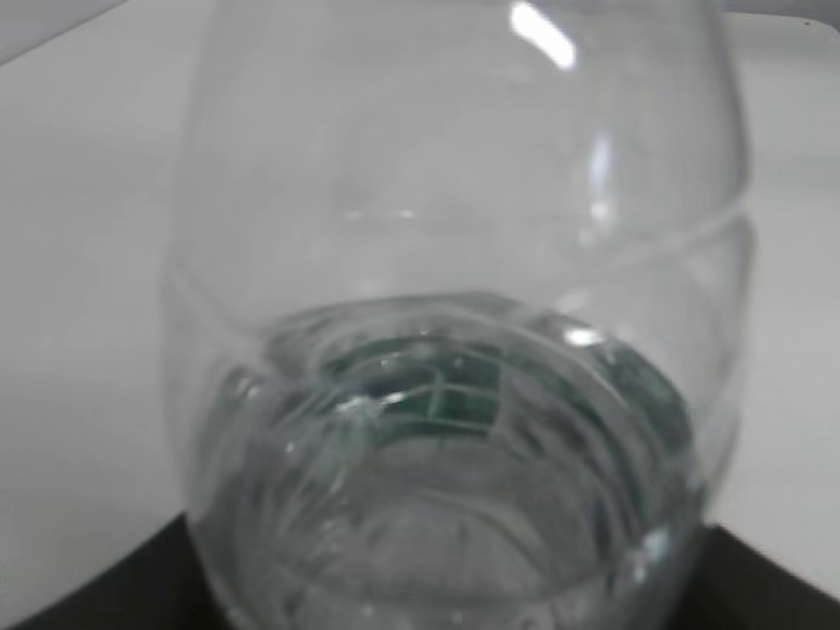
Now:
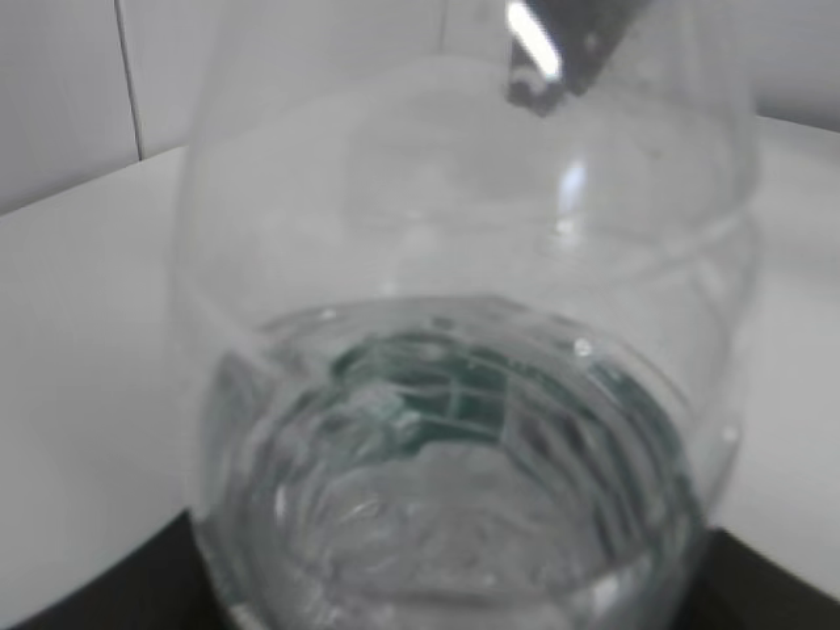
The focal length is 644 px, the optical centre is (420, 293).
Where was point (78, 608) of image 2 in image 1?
on the gripper
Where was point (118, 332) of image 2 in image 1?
out of view
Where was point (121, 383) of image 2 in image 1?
out of view
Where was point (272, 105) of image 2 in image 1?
out of view
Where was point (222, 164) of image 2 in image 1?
out of view
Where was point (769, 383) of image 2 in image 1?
[520, 254]
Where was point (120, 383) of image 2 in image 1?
out of view
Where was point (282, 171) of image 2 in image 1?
out of view
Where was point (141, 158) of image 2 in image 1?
out of view
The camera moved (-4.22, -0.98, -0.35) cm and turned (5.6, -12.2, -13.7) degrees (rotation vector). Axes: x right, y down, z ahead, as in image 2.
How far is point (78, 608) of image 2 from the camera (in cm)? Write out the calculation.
In image 1: it moves with the camera, so can't triangulate
Depth ≈ 6.5 cm
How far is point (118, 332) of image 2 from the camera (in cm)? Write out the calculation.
In image 1: out of view, so can't triangulate
Depth ≈ 25.7 cm
